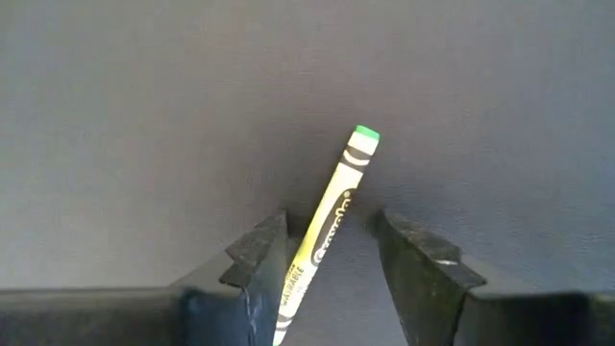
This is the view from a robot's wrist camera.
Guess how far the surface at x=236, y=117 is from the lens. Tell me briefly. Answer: Roughly 4.1 inches.
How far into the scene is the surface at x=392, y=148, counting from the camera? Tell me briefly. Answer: Looks like 4.1 inches.
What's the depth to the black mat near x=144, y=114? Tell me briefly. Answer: Around 4.1 inches.
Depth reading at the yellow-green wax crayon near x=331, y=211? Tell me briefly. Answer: 4.1 inches.
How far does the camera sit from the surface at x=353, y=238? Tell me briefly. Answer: Roughly 4.2 inches from the viewpoint.
